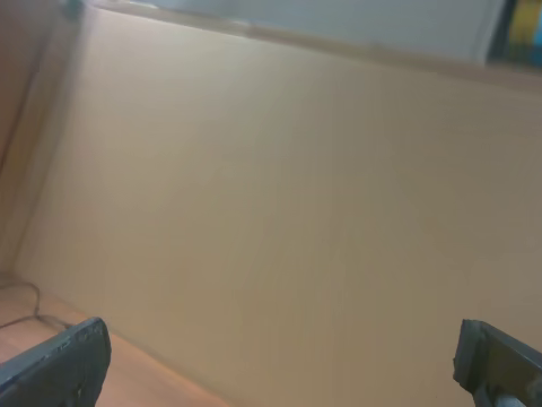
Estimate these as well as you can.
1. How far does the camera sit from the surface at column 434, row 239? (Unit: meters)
0.638 m
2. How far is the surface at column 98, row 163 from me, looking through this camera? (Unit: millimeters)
965 mm
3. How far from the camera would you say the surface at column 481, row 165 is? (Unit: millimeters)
631 mm
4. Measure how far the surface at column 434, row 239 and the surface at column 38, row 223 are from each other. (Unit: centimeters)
99.9 cm
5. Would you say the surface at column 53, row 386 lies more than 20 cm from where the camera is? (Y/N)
N
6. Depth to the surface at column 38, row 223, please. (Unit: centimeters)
102.2 cm
